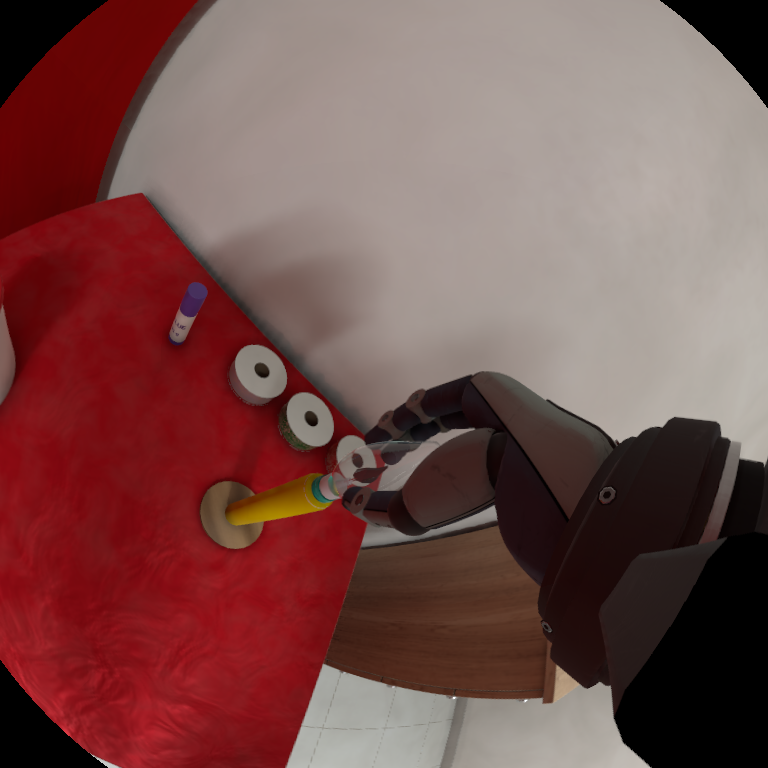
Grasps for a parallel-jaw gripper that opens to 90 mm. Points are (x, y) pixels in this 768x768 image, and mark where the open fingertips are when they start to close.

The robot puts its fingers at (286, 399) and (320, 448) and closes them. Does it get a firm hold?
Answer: Yes

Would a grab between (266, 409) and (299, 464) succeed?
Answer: No

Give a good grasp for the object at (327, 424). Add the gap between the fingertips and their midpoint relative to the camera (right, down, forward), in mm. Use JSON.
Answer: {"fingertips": [[287, 398], [319, 448]], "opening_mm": 90, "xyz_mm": [-122, 60, 415]}

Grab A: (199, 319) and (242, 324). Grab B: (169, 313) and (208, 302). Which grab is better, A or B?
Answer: B

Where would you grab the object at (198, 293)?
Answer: [[173, 299], [205, 314]]

